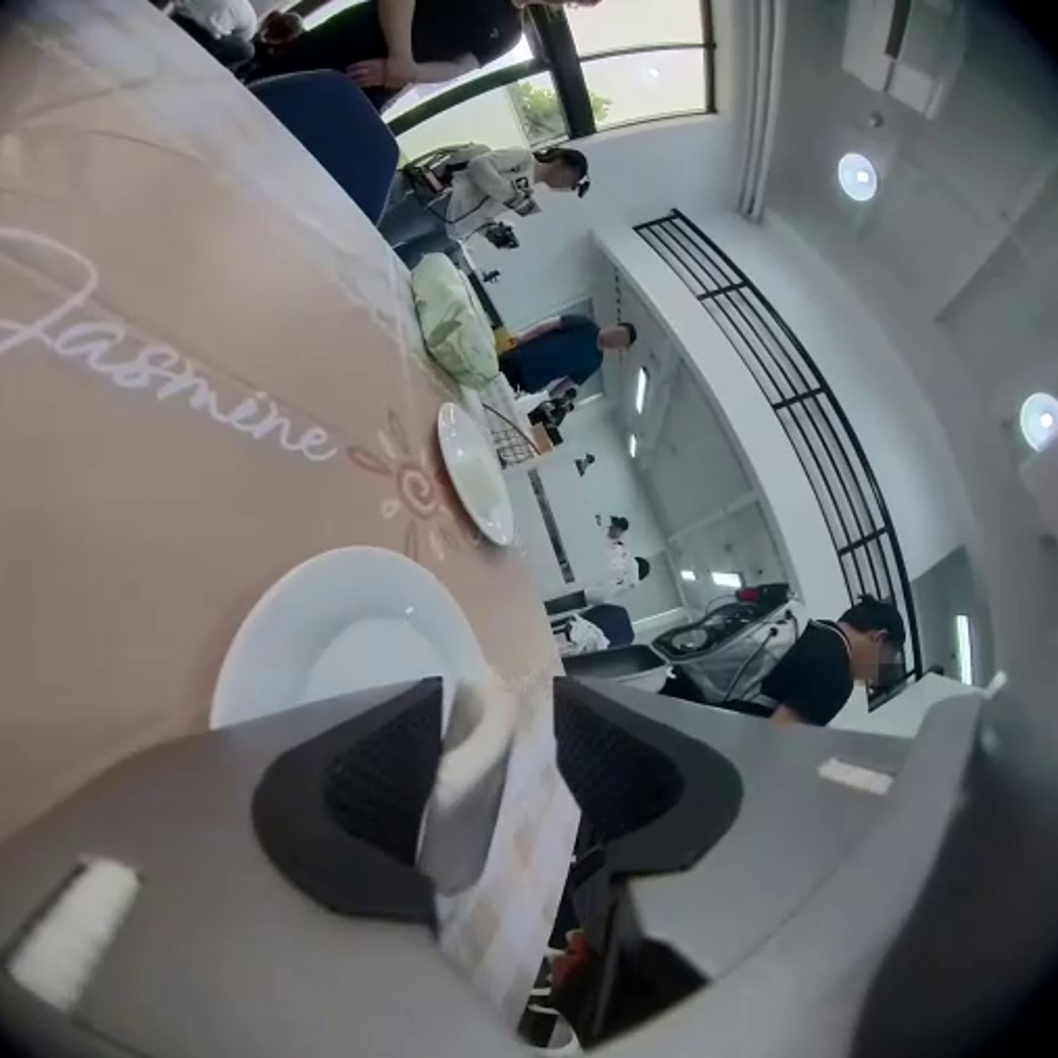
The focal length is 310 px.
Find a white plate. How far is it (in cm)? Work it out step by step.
Position in the image: (466, 447)
Endpoints: (452, 403), (498, 544)
Size in the image = sqrt((498 - 452)**2 + (544 - 403)**2) = 148 px
True size ~ 14.7 cm
Distance from the camera = focal length * true size / size in the image = 310 * 14.7 / 148 = 30.8 cm
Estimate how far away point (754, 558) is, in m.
2.920
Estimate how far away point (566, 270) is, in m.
3.459
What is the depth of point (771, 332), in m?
2.427
